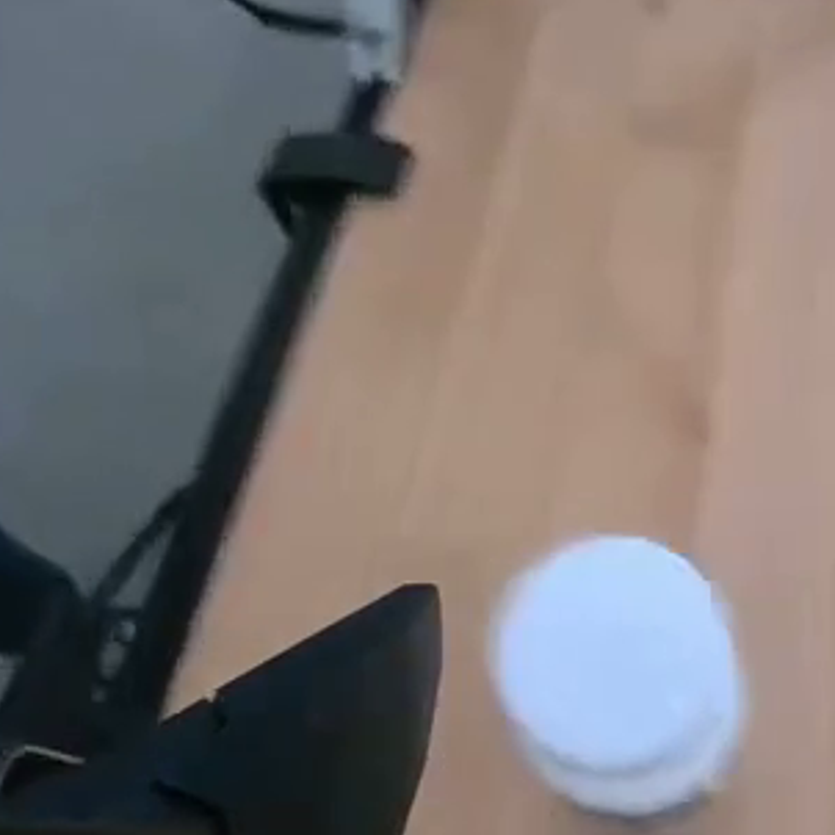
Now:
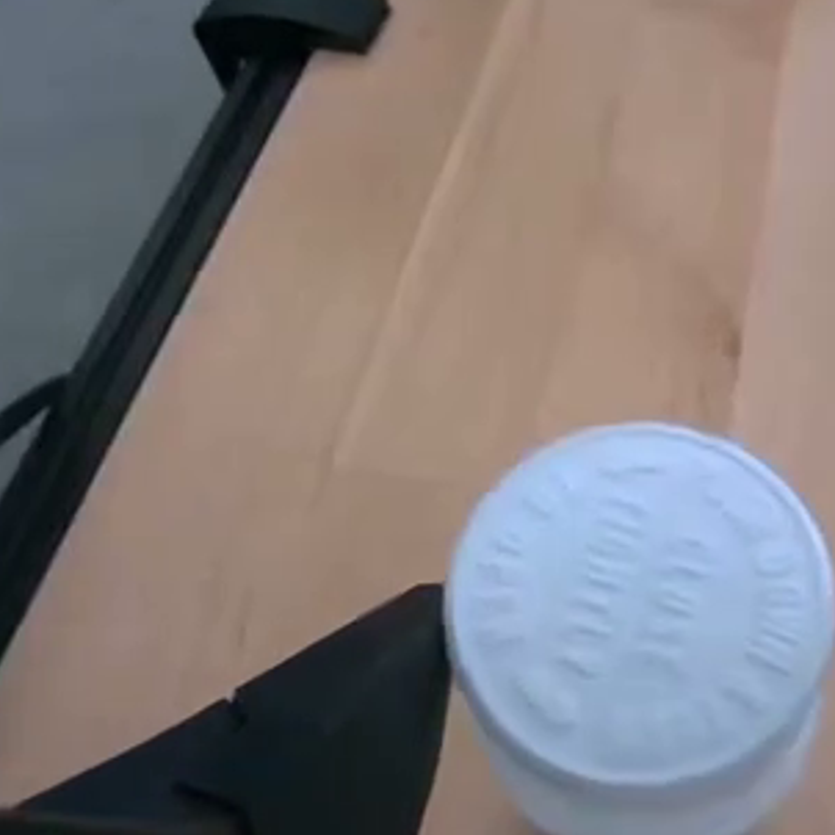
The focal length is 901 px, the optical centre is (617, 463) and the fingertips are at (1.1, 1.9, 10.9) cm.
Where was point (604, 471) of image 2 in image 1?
[599, 575]
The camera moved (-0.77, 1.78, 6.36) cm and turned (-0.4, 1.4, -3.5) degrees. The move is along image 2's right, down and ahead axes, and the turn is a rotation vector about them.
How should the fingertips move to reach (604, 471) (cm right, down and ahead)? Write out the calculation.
In image 1: (599, 575)
Lens distortion: small
With the camera's turn undone = (599, 575) rotated by (0.4, -1.4, 3.5) degrees = (570, 567)
Parallax in y = 567 - 471 = 96 px
Pixels from centre = 567 - 463 = 104 px
Depth = (focal length * move down - pixels from centre * move ahead) / parallax = (901 * 1.78 - 104 * 6.36) / 96 = (1603.78 - 661.44) / 96 = 942.34 / 96 = 9.8 cm
Right of the camera = (x - centre x) * depth / focal length = (604 - 617) * 9.8 / 901 = -0.1 cm
Down from the camera = (y - centre y) * depth / focal length = (471 - 463) * 9.8 / 901 = 0.1 cm
From the fingertips = (right, down, depth) - fingertips = (-0.1, 0.1, 9.8) - (1.1, 1.9, 10.9) = (-1.2, -1.8, -1.1) cm
Would closing now pinch that exact spot? no
